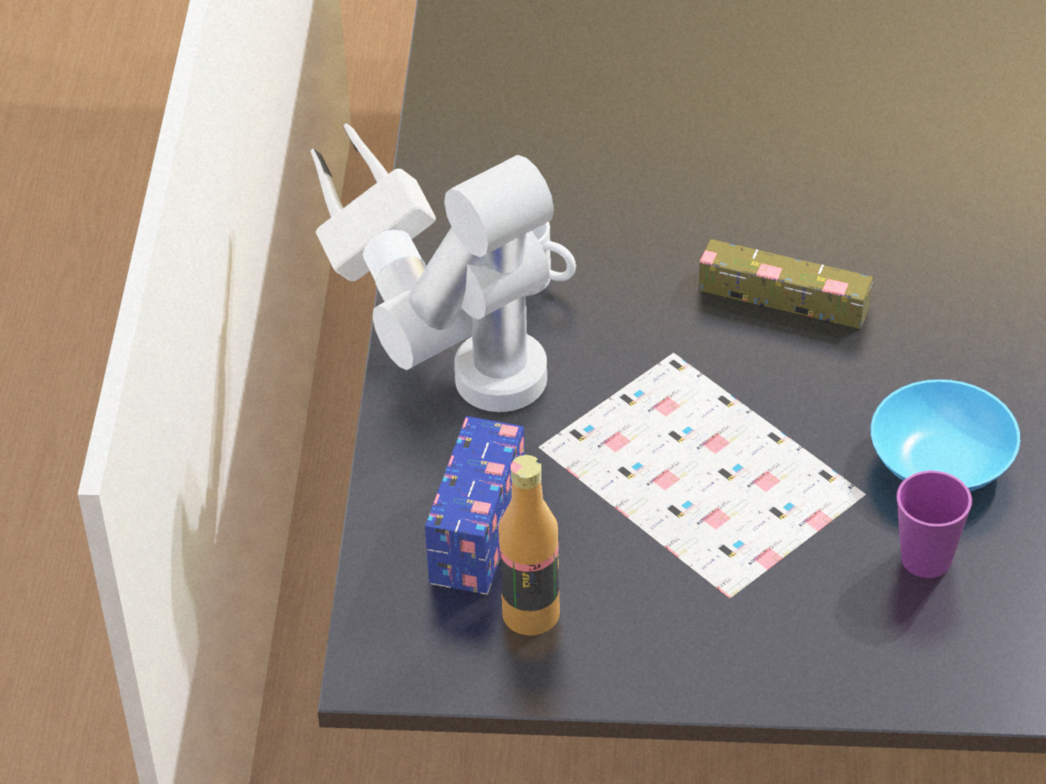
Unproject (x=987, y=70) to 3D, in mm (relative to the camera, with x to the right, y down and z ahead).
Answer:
(585, -405, 3505)

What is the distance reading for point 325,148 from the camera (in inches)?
162.19

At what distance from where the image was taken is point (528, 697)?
2.847 m

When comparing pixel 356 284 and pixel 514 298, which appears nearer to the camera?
pixel 514 298

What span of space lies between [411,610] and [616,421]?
0.346 meters

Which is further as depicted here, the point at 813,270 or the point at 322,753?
the point at 322,753

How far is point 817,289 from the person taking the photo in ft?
10.426

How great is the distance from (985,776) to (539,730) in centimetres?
91.5

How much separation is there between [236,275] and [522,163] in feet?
1.794

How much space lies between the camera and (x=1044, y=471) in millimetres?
3042

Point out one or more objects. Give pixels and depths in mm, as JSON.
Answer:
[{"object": "cup", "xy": [931, 521], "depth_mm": 2958}]

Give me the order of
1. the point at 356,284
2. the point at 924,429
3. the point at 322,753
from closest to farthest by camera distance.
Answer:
1. the point at 924,429
2. the point at 322,753
3. the point at 356,284

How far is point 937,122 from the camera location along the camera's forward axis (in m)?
3.441

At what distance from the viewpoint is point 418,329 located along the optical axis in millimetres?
3056

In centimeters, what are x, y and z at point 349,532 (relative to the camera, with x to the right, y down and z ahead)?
(-18.7, 15.2, 300.5)

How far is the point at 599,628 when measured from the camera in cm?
290.7

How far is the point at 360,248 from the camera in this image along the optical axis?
3.149 meters

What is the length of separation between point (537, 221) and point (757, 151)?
55.7 centimetres
